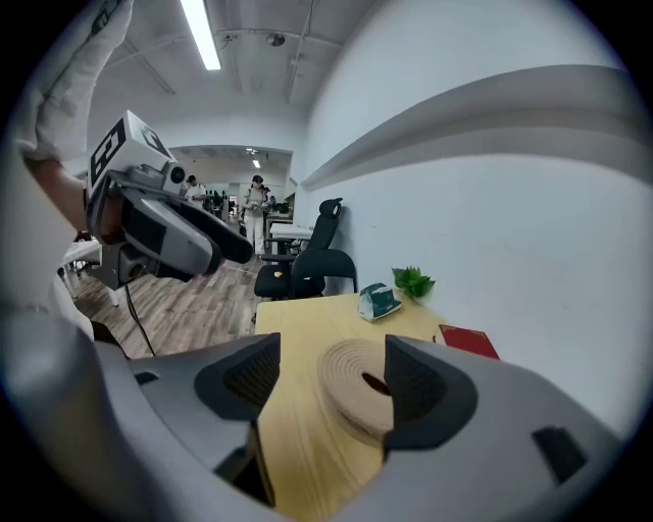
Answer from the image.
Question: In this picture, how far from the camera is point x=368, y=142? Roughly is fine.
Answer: 0.8 m.

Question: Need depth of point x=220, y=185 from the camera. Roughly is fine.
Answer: 3.6 m.

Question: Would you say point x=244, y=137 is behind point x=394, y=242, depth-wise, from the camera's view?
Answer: Yes.

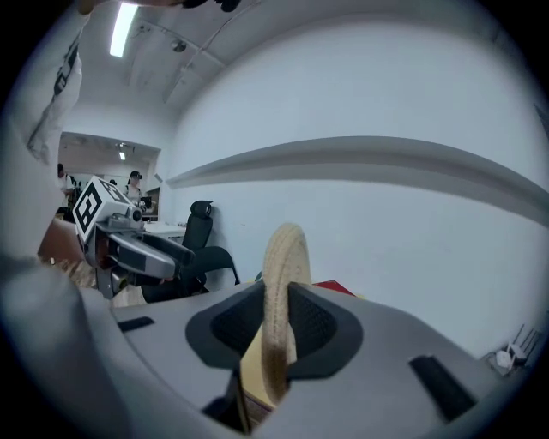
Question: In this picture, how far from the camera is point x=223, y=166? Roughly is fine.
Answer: 1.1 m.

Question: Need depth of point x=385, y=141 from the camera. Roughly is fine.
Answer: 0.4 m.

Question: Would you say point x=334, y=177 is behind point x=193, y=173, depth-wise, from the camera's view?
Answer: No.

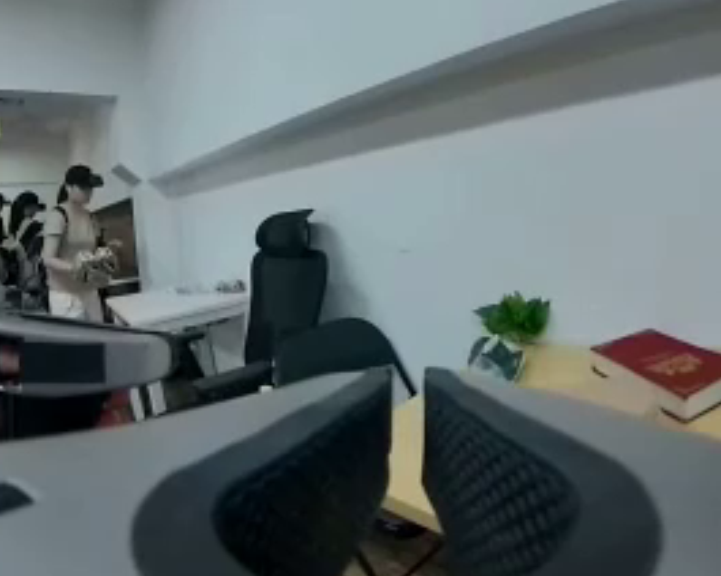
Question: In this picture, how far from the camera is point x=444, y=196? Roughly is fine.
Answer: 1.2 m.

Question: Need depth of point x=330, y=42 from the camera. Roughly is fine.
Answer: 1.2 m.

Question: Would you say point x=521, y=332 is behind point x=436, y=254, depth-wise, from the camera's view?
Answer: No.

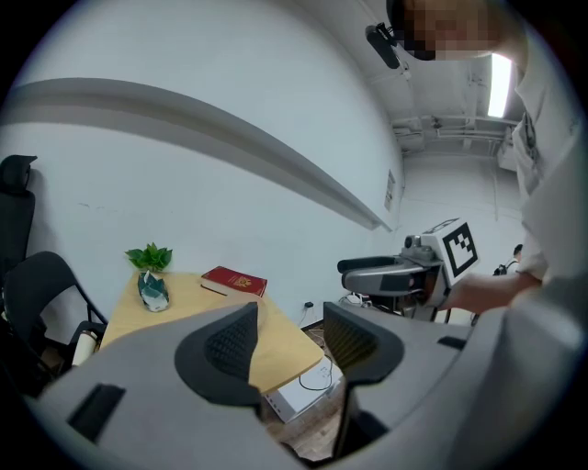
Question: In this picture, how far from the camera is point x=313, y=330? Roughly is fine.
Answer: 1.5 m.

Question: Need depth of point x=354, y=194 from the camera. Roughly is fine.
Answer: 1.1 m.

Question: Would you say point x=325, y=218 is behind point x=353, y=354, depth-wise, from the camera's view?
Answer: Yes.

